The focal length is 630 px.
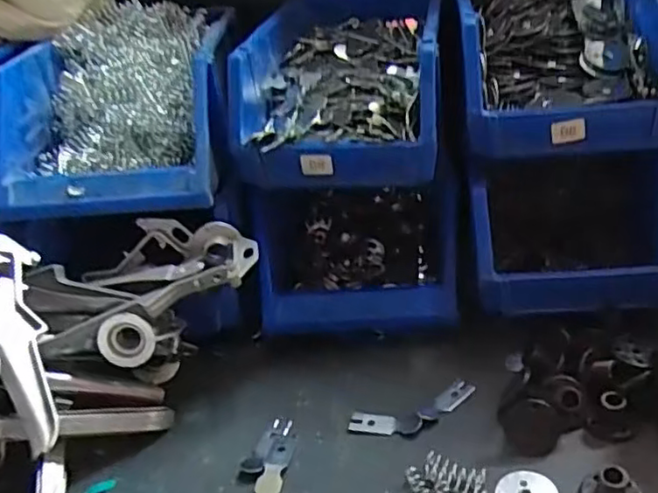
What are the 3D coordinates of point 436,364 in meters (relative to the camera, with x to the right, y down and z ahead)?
(0.105, 0.115, 0.602)

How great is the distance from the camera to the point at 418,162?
588mm

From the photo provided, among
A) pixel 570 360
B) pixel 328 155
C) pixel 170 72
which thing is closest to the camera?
pixel 570 360

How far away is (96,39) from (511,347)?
0.544 m

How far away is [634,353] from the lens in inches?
20.44

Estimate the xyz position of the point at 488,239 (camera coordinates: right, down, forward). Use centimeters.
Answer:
(15.1, -0.6, 57.8)

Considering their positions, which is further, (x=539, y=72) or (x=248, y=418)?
(x=539, y=72)

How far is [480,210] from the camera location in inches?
22.90

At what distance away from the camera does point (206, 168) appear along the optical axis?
0.604 meters

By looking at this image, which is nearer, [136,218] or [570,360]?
[570,360]

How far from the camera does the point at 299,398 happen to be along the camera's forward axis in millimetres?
589

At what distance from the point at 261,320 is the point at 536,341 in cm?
27.1

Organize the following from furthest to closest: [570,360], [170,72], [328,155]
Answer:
[170,72], [328,155], [570,360]

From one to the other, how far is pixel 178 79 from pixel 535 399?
471mm

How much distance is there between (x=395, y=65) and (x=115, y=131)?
0.997 ft

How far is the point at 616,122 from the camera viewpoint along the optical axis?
1.827ft

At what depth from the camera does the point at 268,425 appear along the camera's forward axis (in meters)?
0.566

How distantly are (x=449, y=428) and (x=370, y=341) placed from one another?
0.149 metres

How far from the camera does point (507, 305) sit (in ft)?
1.883

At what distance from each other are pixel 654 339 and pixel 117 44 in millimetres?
617

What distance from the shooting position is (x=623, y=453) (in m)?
0.473

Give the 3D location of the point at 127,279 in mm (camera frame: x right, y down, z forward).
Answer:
(-177, 29, 582)
